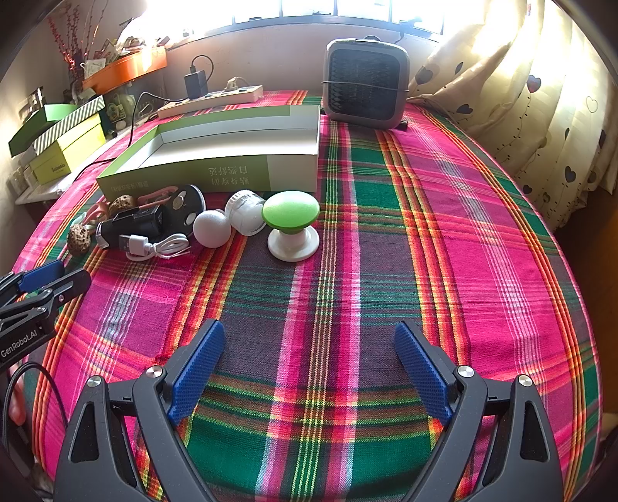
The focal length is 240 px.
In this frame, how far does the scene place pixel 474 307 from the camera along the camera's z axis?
12.2 cm

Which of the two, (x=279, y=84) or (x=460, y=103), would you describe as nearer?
(x=460, y=103)

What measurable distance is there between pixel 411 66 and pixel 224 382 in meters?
0.687

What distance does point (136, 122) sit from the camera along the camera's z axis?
0.456 m

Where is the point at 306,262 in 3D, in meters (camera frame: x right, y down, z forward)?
(0.000, 0.002, 0.146)

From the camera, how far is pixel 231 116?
25.9 cm

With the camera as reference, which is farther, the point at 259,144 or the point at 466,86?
the point at 466,86

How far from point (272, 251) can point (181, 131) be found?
0.269 m

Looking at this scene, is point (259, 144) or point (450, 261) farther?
point (259, 144)

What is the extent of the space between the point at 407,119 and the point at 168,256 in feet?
1.396

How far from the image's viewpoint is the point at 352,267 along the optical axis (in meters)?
0.143

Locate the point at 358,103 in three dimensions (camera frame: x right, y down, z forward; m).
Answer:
(0.069, -0.209, 0.265)

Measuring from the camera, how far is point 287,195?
13.6cm

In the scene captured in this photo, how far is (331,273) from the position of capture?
0.141 meters

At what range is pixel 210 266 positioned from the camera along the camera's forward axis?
144mm

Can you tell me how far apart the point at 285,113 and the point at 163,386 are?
299 mm

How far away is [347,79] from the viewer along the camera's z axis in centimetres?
24.6

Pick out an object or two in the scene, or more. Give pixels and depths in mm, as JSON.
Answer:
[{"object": "green-capped knob", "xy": [290, 226], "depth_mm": 124}, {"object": "plaid-covered desk", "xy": [386, 239], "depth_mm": 157}]
